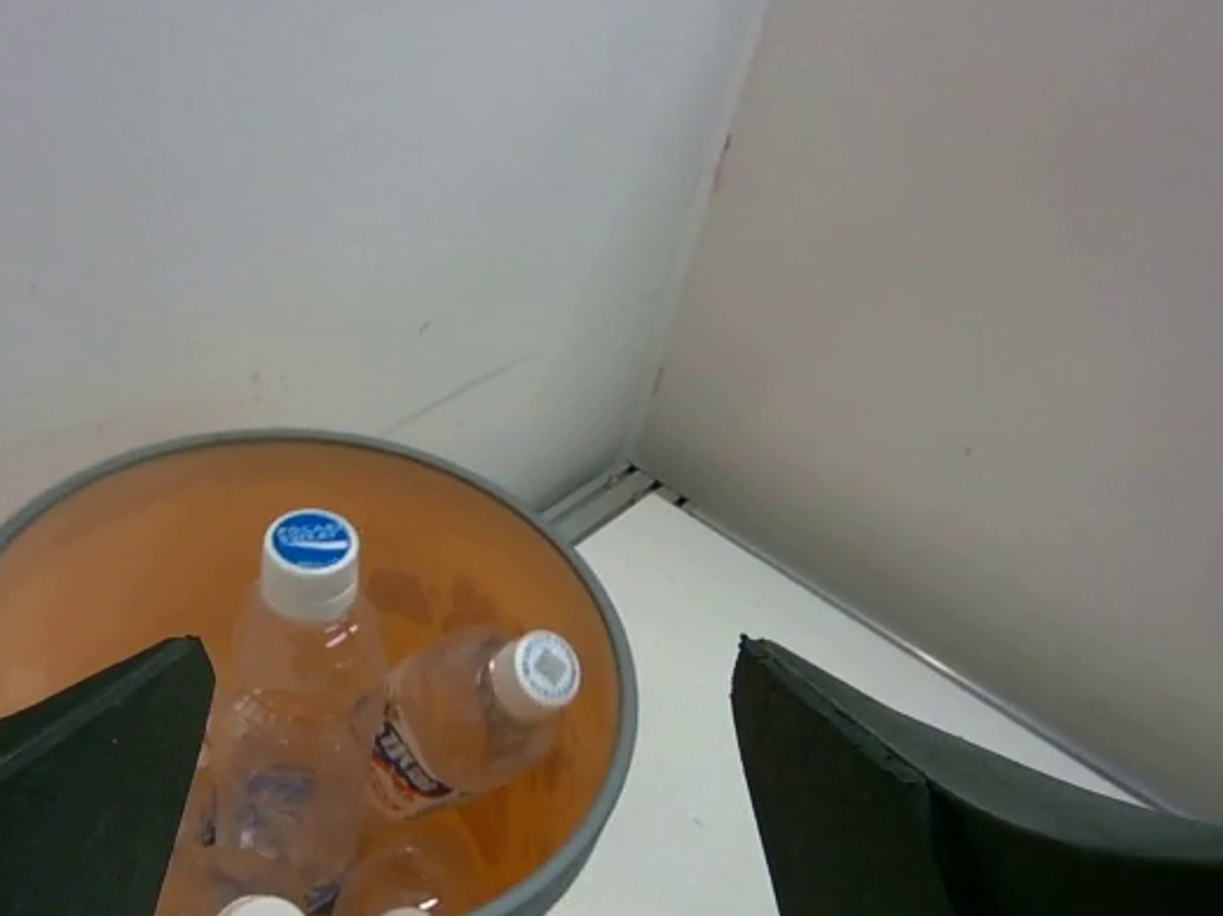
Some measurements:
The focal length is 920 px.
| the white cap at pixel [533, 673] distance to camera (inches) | 13.2 |
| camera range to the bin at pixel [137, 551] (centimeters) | 40.0 |
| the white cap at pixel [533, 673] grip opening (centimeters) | 3.3 |
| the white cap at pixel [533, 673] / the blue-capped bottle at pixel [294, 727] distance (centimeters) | 9.9 |
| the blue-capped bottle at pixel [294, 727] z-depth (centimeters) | 35.9 |
